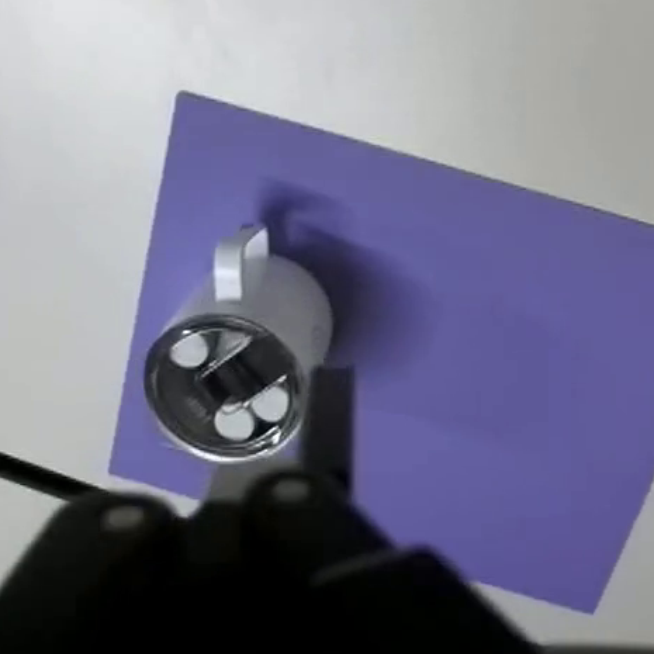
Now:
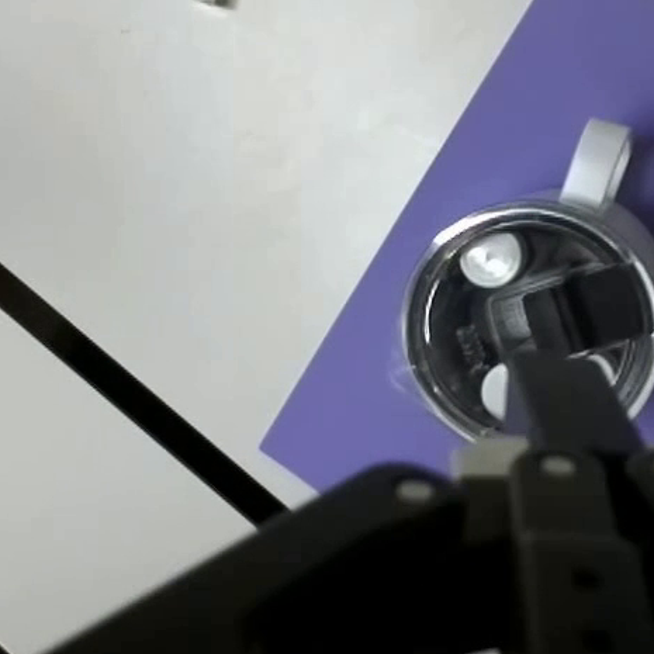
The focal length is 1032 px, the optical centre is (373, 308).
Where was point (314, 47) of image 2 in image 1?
[34, 203]
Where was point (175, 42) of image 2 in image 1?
out of view
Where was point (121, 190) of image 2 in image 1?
out of view
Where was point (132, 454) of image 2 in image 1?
[23, 503]
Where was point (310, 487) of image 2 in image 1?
[151, 486]
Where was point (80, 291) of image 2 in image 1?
out of view
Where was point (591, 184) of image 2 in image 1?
[230, 289]
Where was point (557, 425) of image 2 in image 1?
on the gripper
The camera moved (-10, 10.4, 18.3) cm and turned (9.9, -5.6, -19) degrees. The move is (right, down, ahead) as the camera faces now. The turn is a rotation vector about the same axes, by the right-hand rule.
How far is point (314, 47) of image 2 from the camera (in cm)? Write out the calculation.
Same point in image 1: (34, 203)
Lens distortion: small
Without the rotation = (34, 203) rotated by (-9.9, 5.6, 19) degrees = (166, 294)
Shift in y = 294 − 47 = 247 px
Pixels from centre = 294 − 308 = -14 px
Depth = (focal length × move down − pixels from centre × move ahead) ÷ shift = (1032 × 10.4 − (-14) × 18.3) ÷ 247 = (10732.8 − (-256.2)) ÷ 247 = 10989 ÷ 247 = 44.5 cm
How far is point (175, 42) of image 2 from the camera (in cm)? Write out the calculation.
Same point in image 1: out of view, so can't triangulate
Depth ≈ 46.2 cm
